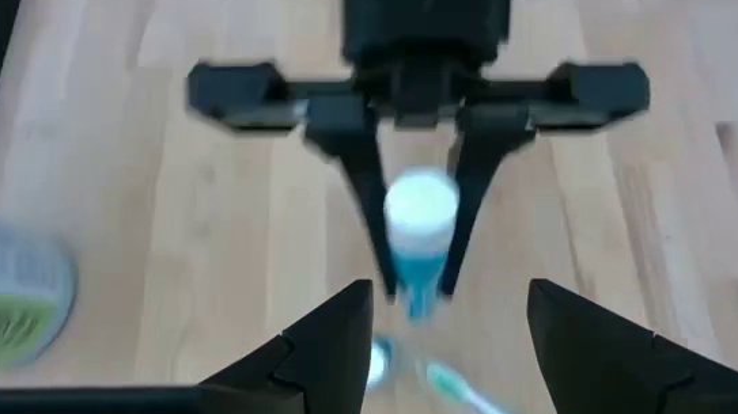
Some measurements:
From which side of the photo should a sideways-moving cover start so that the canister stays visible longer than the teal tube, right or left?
right

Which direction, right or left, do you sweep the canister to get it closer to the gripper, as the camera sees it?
right

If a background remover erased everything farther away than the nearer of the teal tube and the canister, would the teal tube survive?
yes

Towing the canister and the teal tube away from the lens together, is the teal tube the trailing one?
yes

